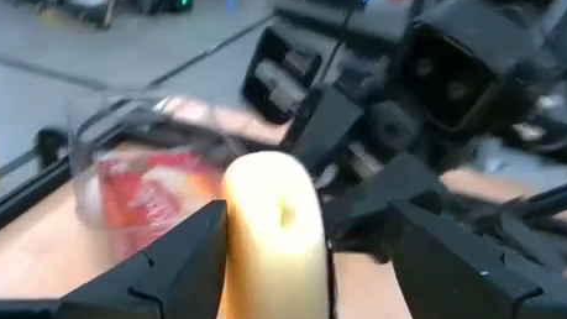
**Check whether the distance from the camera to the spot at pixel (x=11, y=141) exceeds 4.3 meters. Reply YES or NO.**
NO

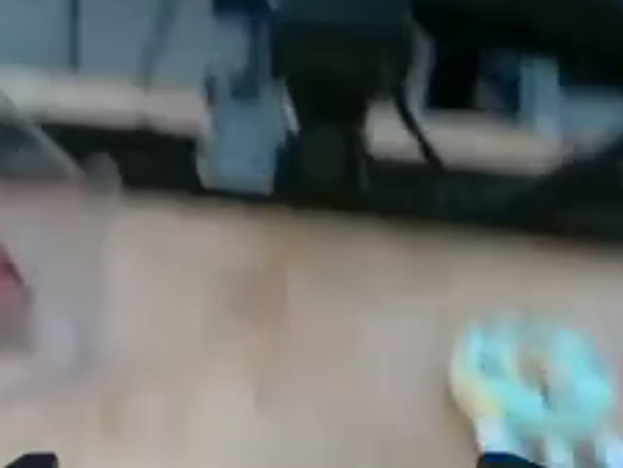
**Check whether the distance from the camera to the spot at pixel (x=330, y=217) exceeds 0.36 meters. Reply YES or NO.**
YES

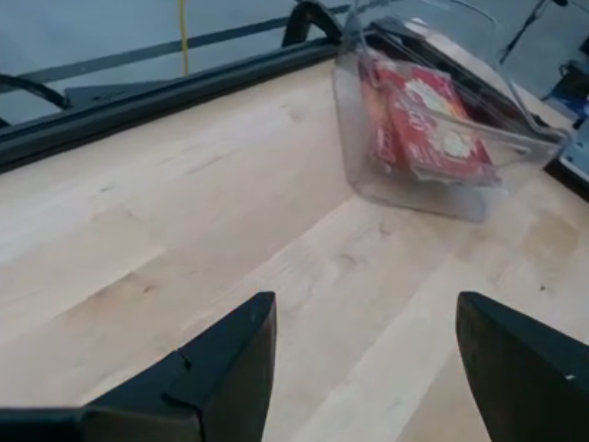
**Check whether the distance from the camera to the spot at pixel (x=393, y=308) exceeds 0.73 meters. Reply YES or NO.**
NO

